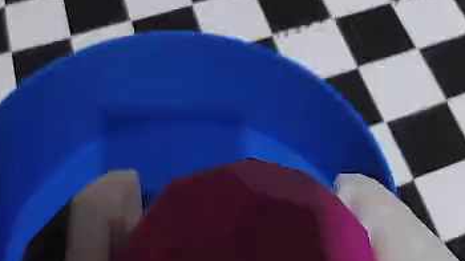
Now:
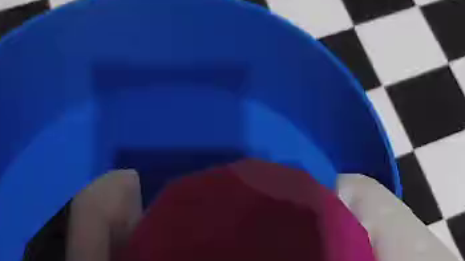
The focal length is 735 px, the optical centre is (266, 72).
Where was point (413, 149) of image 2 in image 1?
[413, 178]
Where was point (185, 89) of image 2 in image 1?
[200, 124]
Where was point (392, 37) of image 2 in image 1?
[394, 77]
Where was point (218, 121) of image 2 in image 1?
[231, 153]
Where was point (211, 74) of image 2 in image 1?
[225, 110]
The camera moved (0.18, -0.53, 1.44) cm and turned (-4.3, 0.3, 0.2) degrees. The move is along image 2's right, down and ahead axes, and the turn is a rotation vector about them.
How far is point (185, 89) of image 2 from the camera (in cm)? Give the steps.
Same point in image 1: (200, 124)
Lens distortion: small
Without the rotation = (200, 124) rotated by (4.3, -0.3, -0.2) degrees = (196, 69)
Shift in y = 69 - 89 = -20 px
Pixels from centre = 69 - 72 = -3 px
Depth = (focal length * move down - pixels from centre * move ahead) / shift = (735 * (-0.53) - (-3) * 1.44) / (-20) = (-389.55 - (-4.32)) / (-20) = -385.23 / (-20) = 19.3 cm
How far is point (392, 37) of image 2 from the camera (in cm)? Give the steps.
Same point in image 1: (394, 77)
Lens distortion: small
Without the rotation = (394, 77) rotated by (4.3, -0.3, -0.2) degrees = (390, 21)
Shift in y = 21 - 37 = -16 px
Pixels from centre = 21 - 72 = -51 px
Depth = (focal length * move down - pixels from centre * move ahead) / shift = (735 * (-0.53) - (-51) * 1.44) / (-16) = (-389.55 - (-73.44)) / (-16) = -316.11 / (-16) = 19.8 cm
